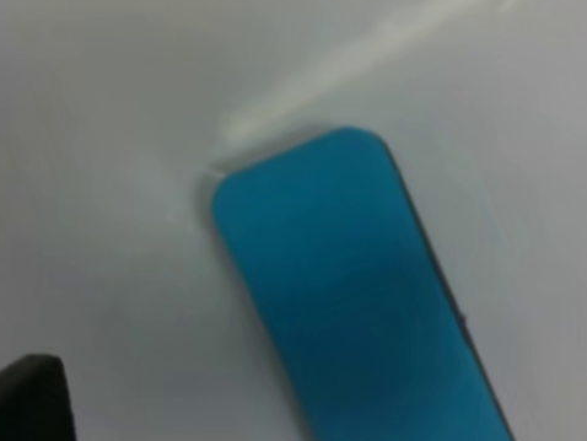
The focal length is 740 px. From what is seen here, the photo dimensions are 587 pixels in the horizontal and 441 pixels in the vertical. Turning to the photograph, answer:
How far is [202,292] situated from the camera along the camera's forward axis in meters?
0.181

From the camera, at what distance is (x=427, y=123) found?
0.564 feet

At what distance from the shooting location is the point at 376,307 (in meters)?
0.165

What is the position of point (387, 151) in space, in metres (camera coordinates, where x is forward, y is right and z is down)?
(0.169, 0.021, -0.016)

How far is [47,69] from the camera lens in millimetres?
183

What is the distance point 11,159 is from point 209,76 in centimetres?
5.2

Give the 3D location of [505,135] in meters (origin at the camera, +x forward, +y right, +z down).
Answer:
(0.170, 0.048, -0.019)

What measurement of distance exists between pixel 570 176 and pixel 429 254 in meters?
0.037

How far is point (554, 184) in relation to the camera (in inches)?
6.67

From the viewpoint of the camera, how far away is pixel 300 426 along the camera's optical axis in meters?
0.179

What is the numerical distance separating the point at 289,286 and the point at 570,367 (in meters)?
0.068

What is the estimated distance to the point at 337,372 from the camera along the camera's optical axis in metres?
0.167

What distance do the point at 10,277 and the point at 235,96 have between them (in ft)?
0.231

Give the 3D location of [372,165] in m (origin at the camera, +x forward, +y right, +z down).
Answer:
(0.163, 0.017, -0.012)

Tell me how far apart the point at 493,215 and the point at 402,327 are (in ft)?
0.111

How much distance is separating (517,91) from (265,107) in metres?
0.058

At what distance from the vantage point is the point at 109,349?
0.602 feet

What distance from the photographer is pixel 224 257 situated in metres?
0.179
